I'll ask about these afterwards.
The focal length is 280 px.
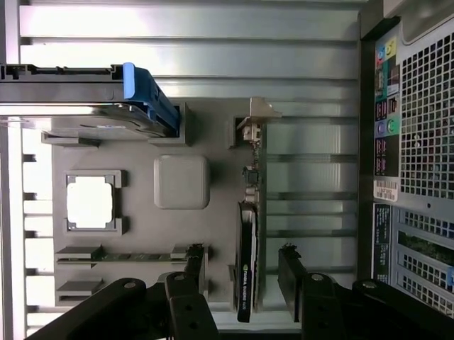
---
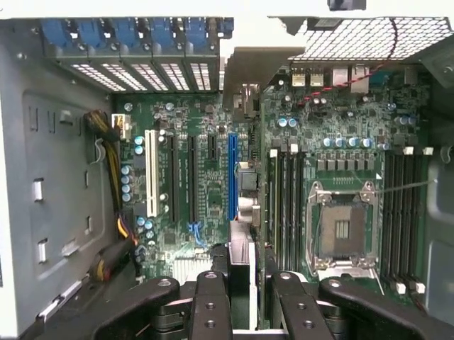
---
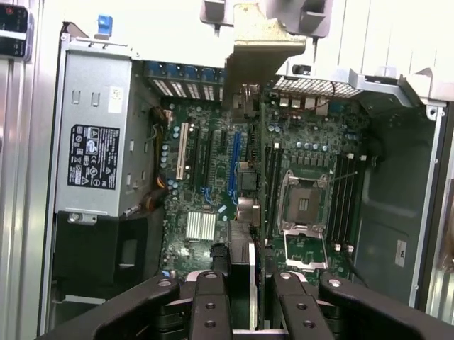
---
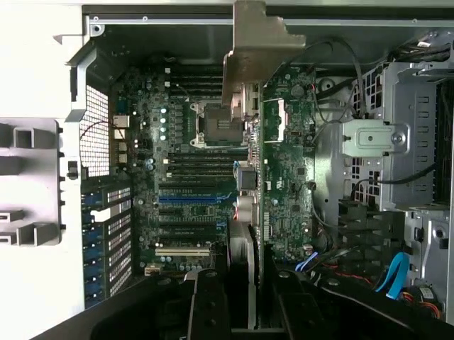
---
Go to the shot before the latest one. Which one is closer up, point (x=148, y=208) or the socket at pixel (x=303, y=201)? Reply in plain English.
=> Of point (x=148, y=208) and the socket at pixel (x=303, y=201), the lower depth value goes to point (x=148, y=208).
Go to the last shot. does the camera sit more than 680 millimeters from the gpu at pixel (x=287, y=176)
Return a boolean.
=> False
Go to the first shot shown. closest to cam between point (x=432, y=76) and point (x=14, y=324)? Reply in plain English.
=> Of point (x=14, y=324) and point (x=432, y=76), the one nearer the lens is point (x=432, y=76).
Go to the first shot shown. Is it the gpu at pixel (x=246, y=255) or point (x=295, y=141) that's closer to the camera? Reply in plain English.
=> The gpu at pixel (x=246, y=255) and point (x=295, y=141) differ in depth, and the closer of them is the gpu at pixel (x=246, y=255).
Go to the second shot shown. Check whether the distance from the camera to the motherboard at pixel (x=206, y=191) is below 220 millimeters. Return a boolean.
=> False
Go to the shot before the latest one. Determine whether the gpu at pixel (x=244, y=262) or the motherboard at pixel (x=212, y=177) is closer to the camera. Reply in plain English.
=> Of the motherboard at pixel (x=212, y=177) and the gpu at pixel (x=244, y=262), the one nearer the lens is the gpu.
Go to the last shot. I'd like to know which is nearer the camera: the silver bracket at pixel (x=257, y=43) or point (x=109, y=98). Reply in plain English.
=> Of the silver bracket at pixel (x=257, y=43) and point (x=109, y=98), the camera is closer to the silver bracket at pixel (x=257, y=43).
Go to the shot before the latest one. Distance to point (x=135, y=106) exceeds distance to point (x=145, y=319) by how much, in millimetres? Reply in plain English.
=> Taking point (x=145, y=319) as the reference, point (x=135, y=106) is farther away by 221 millimeters.
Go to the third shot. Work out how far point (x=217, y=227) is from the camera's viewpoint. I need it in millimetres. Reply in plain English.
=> Along the camera's viewing axis, point (x=217, y=227) is 439 millimeters out.
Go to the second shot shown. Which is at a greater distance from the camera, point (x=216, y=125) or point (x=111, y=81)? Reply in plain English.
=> From the camera's viewpoint, the farther of point (x=216, y=125) and point (x=111, y=81) is point (x=216, y=125).
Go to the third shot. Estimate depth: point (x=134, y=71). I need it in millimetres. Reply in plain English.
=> The range from the camera to point (x=134, y=71) is 295 millimeters.
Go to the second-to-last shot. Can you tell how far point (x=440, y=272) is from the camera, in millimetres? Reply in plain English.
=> Seen from the camera, point (x=440, y=272) lies at a depth of 332 millimeters.
